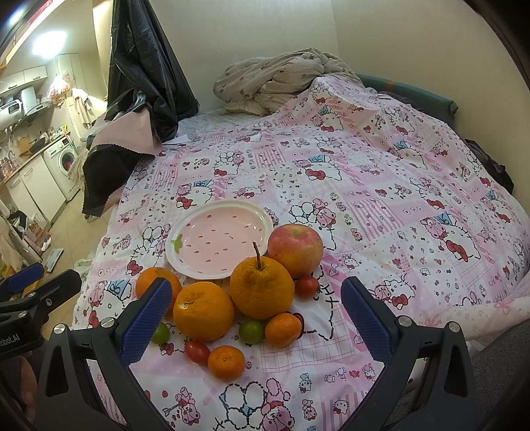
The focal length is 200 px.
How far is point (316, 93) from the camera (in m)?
0.738
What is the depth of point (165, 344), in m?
0.227
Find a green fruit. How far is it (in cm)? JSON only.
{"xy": [251, 330], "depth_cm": 22.5}
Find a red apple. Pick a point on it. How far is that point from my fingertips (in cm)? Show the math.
Where the fingertips would meet: at (258, 276), depth ≈ 12.9 cm
Red apple: at (295, 246), depth ≈ 27.1 cm
Forward = object depth - fingertip depth = 27.1 - 12.9 = 14.2 cm
Right of the fingertips ≈ 5.1 cm
Down from the fingertips ≈ -0.2 cm
Total distance = √(forward² + right² + down²) = √(14.2² + 5.1² + (-0.2)²) = 15.1 cm
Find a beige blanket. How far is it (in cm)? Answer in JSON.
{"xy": [264, 83], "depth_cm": 94.6}
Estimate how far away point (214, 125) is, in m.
1.038
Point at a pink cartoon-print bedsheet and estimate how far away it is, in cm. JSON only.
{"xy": [405, 211], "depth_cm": 33.6}
